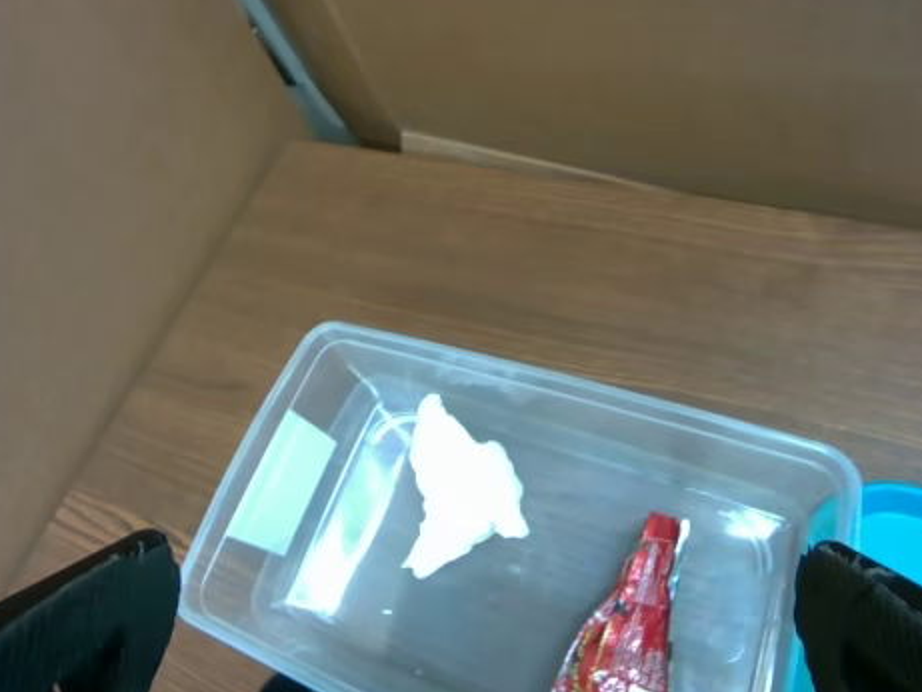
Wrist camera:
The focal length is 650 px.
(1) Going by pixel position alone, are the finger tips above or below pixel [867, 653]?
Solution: above
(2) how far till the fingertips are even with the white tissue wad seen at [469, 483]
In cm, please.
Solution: around 24.4 cm
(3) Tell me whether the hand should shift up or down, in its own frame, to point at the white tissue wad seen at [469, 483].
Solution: down
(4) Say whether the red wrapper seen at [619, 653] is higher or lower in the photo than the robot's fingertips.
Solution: lower
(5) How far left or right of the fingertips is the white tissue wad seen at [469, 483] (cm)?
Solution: left by 1.2 cm
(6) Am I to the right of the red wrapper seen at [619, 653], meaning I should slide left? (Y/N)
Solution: N
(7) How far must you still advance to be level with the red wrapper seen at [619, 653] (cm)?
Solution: around 16.7 cm
